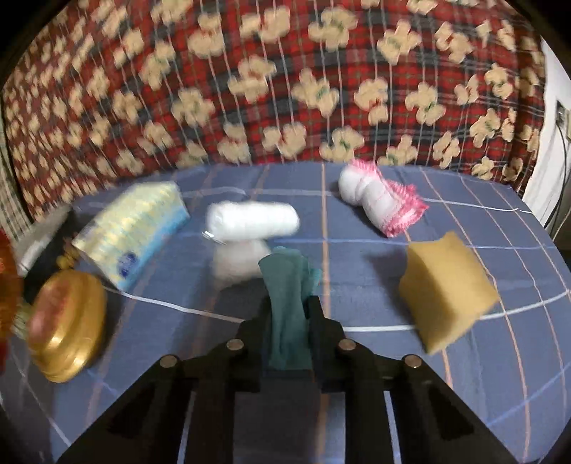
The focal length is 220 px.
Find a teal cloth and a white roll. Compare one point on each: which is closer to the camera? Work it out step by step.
Teal cloth: at (284, 287), depth ≈ 12.4 cm
White roll: at (231, 221), depth ≈ 17.1 cm
Compare the depths: 12.4 < 17.1
Closer: teal cloth
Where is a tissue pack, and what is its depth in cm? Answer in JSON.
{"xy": [124, 236], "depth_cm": 17.2}
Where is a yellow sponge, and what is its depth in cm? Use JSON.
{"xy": [446, 290], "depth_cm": 9.9}
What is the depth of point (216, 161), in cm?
37.8
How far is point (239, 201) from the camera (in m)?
0.28
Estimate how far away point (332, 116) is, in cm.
30.6
